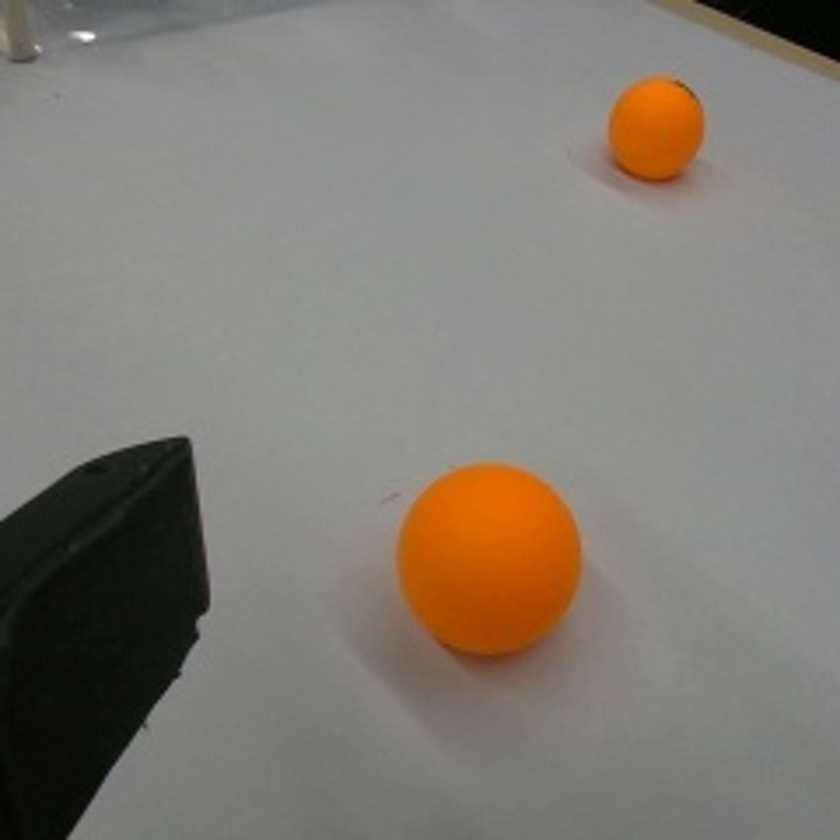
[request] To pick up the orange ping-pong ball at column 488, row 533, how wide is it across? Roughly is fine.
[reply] Approximately 4 cm
